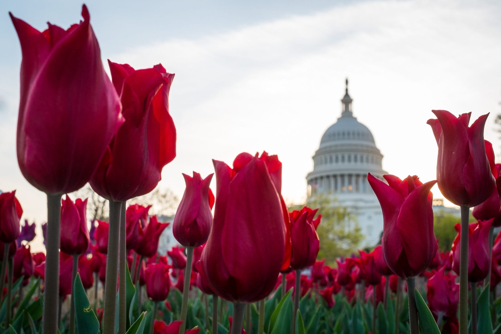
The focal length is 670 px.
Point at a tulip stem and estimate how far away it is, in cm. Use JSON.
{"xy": [9, 290], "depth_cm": 86.1}
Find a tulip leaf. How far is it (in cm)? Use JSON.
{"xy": [26, 299], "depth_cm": 96.2}
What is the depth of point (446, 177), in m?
0.648
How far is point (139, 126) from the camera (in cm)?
53.6
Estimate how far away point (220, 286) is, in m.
0.529
